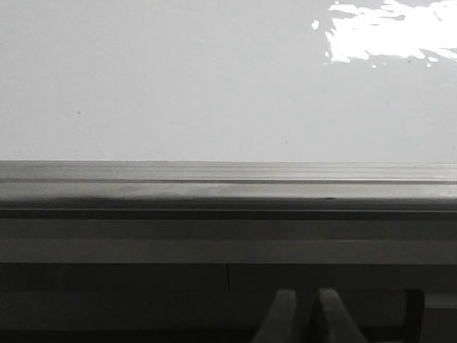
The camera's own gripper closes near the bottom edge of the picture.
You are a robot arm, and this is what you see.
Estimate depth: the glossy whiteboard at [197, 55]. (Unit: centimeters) Somewhere near 25.4 cm.
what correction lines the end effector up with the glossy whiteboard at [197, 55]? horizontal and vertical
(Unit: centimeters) Go 5.1 cm left and 4.0 cm up.
